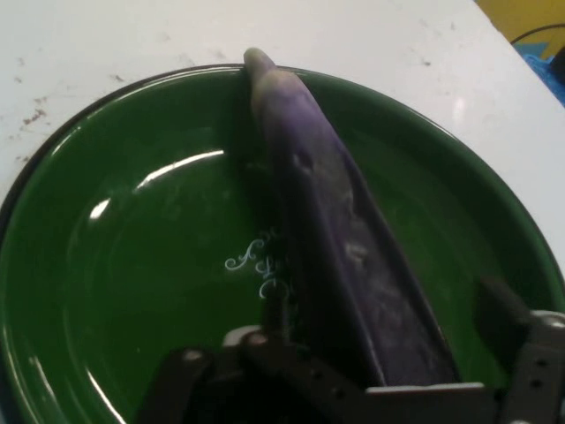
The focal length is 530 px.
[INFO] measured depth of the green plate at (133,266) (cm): 21.5
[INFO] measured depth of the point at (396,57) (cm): 36.1
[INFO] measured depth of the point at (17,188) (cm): 19.1
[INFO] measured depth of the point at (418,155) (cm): 27.2
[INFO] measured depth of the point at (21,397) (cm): 15.3
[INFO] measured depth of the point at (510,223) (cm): 24.7
